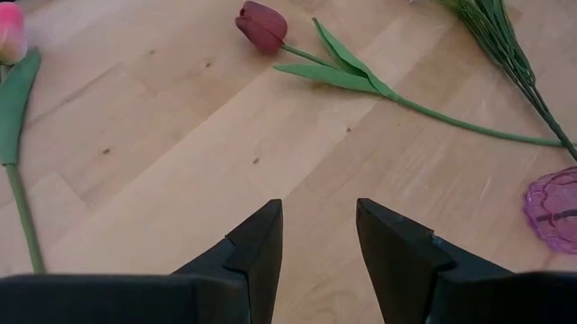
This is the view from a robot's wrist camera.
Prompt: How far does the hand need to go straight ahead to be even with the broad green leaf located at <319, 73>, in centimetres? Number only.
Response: 17.8

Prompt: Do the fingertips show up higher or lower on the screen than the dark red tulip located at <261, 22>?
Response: lower

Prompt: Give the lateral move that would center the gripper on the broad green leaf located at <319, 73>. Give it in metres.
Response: right by 0.015

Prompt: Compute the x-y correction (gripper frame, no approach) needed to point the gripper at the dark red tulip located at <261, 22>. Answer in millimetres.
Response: left by 36, up by 86

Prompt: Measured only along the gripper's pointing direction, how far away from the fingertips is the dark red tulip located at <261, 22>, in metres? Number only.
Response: 0.185

